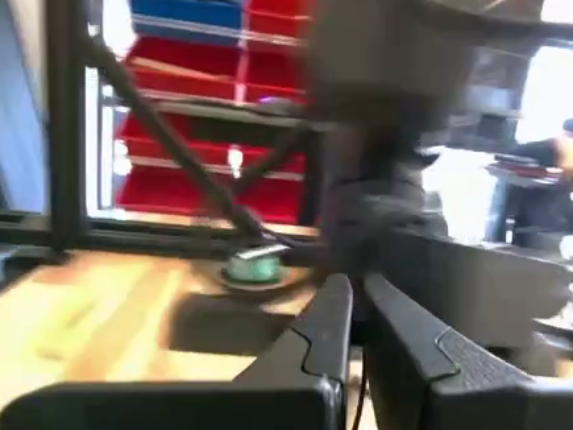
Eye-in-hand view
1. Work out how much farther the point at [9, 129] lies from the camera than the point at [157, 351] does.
roughly 1825 mm
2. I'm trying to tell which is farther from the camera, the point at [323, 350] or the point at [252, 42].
the point at [252, 42]
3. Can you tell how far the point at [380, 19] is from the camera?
roughly 133 mm
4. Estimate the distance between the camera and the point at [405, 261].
roughly 145 mm
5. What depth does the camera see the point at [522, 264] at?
roughly 137 mm
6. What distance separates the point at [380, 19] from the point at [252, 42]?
roughly 2007 mm
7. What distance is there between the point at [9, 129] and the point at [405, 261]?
roughly 2454 mm
